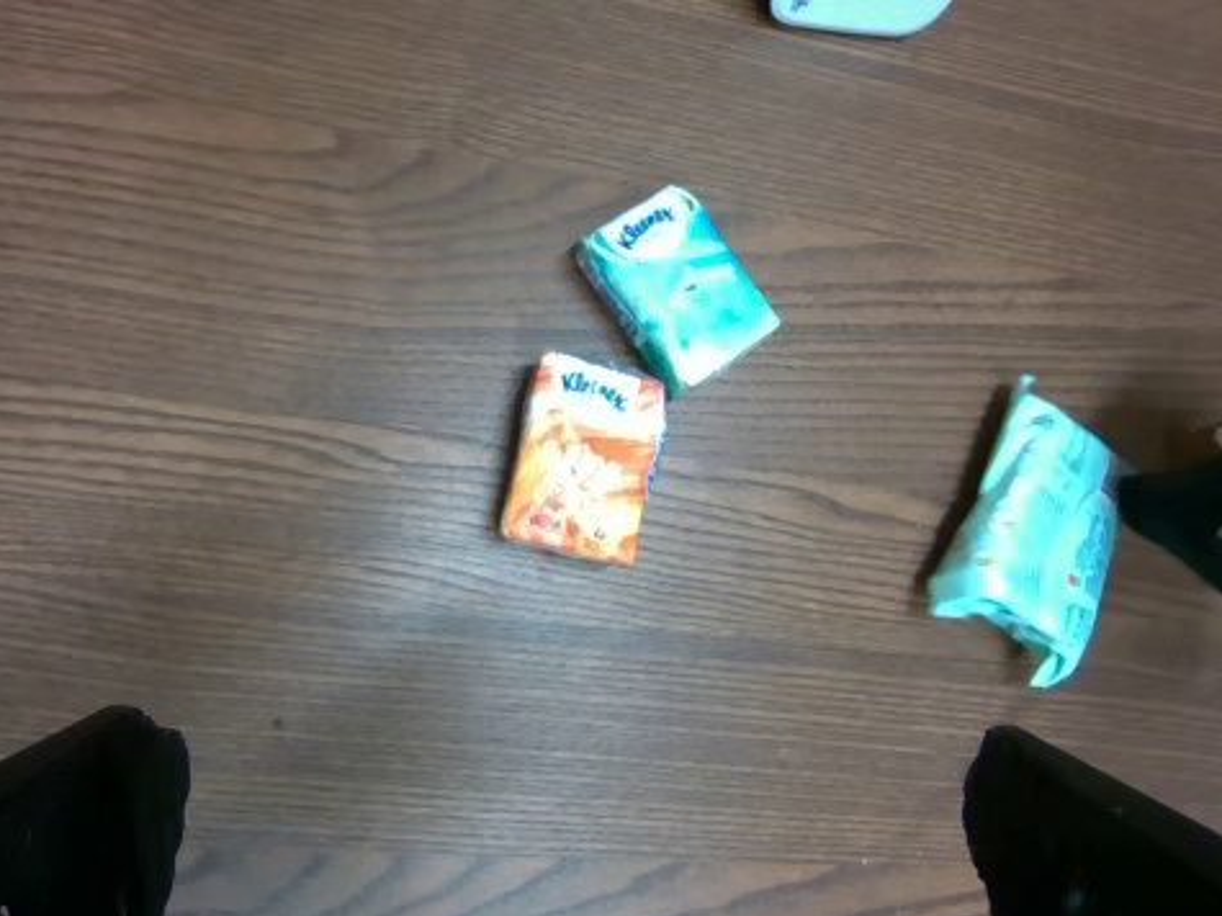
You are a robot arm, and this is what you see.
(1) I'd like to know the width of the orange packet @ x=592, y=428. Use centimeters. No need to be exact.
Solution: About 5 centimetres, judging by the image.
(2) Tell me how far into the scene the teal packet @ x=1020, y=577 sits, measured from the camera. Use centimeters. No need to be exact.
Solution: Approximately 35 centimetres.
